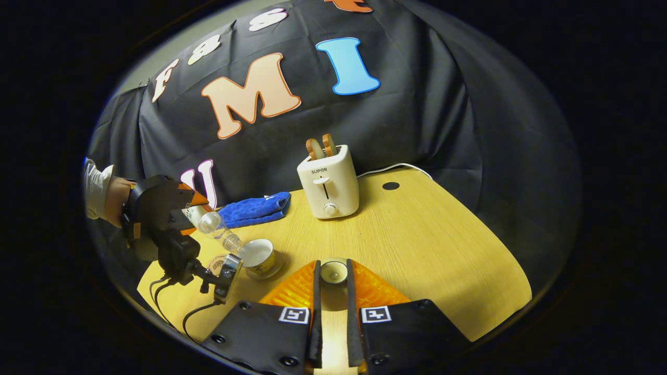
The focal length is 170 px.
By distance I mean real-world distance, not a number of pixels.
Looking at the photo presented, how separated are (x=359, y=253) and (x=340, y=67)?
647 mm

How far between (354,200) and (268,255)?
24.5 cm

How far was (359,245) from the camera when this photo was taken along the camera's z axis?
0.313m

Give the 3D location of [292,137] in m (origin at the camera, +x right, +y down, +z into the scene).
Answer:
(-0.164, -0.243, 0.603)

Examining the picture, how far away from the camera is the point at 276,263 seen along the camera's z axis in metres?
0.296

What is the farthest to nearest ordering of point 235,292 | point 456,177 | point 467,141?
point 456,177 > point 467,141 > point 235,292

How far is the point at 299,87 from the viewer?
49.0cm

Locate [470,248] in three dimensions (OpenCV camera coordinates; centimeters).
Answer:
(23.5, 11.0, 20.0)

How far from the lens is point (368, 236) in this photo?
33.1cm

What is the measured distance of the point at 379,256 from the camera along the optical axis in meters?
0.270

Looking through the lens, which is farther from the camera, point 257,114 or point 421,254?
point 257,114

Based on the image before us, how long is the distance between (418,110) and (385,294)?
61.1 centimetres

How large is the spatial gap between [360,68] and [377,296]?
2.182 feet

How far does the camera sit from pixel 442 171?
56.9 cm

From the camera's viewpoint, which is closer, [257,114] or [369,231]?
[369,231]

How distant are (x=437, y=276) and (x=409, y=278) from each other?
1.78 inches

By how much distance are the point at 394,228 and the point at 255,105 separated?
0.668 metres

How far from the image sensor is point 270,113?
545mm

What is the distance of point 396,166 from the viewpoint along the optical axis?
0.593m

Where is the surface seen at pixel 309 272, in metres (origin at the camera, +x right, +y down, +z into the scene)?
(-0.020, 0.072, 0.118)

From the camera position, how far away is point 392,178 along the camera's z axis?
562 millimetres

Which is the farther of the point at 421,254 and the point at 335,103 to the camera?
the point at 335,103

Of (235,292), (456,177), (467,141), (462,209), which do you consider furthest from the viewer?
(456,177)
